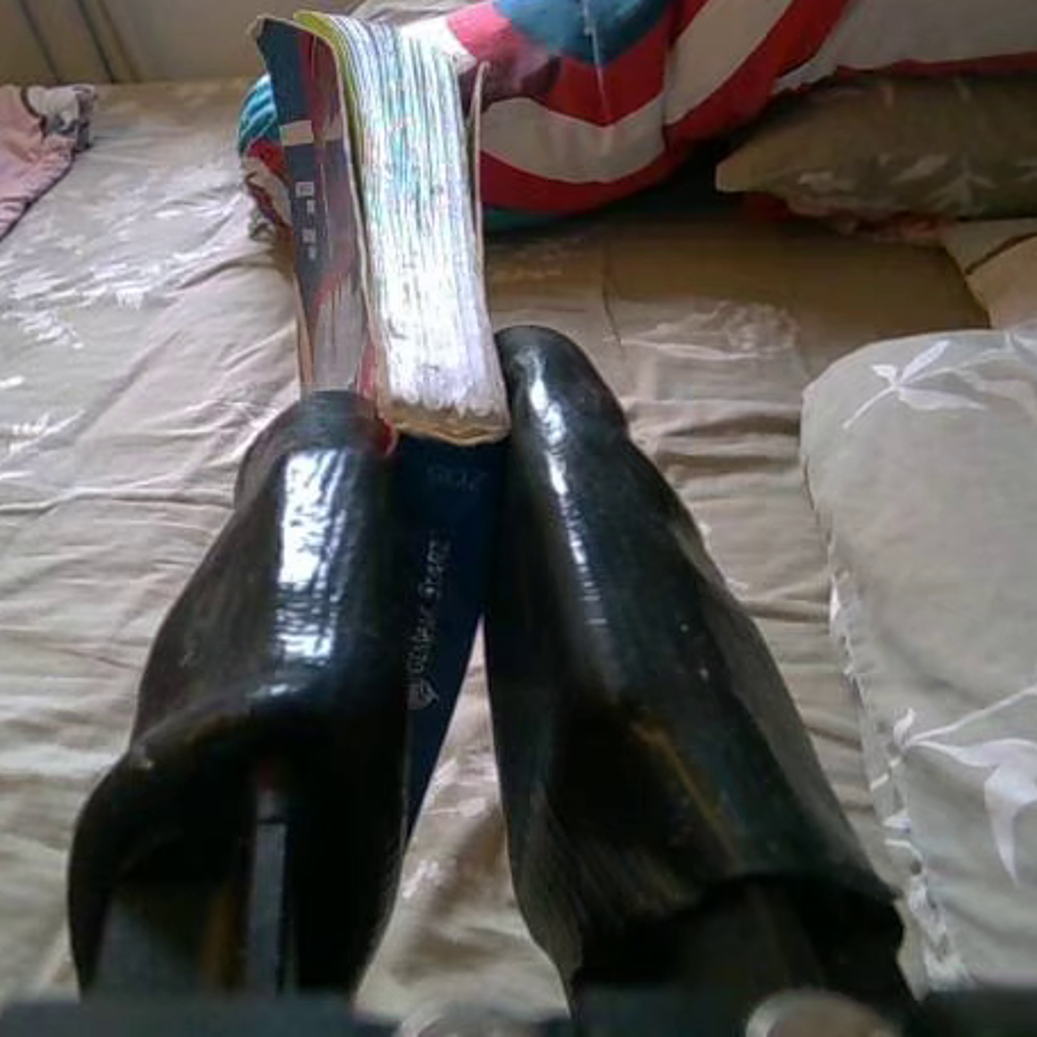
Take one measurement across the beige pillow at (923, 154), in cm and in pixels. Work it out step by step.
Real span ~ 10.9 cm
Endpoints: (922, 80), (924, 214)
Apparent span = sqrt((924 - 922)**2 + (214 - 80)**2) = 134 px
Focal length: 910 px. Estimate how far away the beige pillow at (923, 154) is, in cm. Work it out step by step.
Distance from the camera = focal length * real span / apparent span = 910 * 10.9 / 134 = 74.0 cm
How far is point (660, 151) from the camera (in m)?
0.801
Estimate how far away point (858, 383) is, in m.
0.562
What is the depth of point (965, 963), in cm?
33.7
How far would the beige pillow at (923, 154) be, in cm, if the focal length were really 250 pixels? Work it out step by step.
Distance from the camera = focal length * real span / apparent span = 250 * 10.9 / 134 = 20.3 cm
